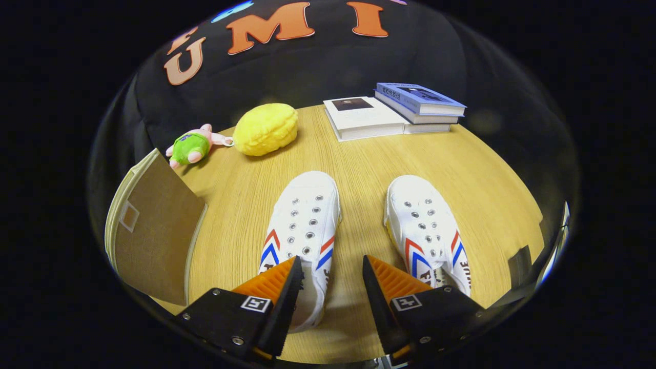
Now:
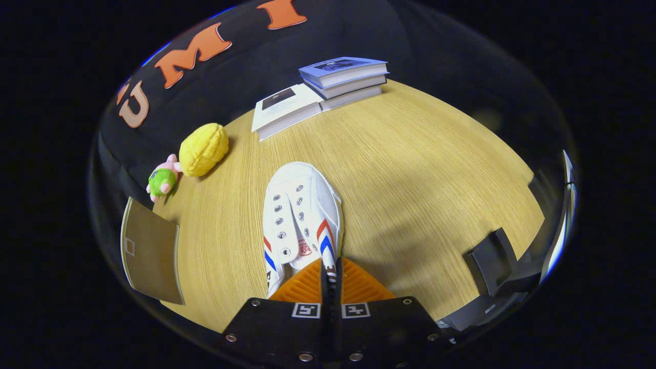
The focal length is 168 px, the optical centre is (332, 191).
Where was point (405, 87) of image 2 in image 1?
[467, 132]
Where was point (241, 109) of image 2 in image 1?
[296, 102]
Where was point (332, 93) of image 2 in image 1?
[419, 120]
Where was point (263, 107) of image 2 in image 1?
[338, 109]
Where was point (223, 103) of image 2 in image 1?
[280, 90]
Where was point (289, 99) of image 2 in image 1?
[368, 109]
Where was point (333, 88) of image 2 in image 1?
[423, 116]
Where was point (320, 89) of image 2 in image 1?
[410, 112]
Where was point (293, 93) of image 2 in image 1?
[369, 105]
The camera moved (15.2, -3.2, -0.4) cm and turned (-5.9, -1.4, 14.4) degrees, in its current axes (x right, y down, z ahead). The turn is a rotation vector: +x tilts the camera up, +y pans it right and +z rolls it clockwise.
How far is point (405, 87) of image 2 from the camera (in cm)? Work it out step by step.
Match in image 1: (467, 132)
Lens distortion: too large to triangulate
Depth ≈ 33.6 cm
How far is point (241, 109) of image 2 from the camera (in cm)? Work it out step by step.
Match in image 1: (296, 102)
Lens distortion: too large to triangulate
Depth ≈ 54.9 cm
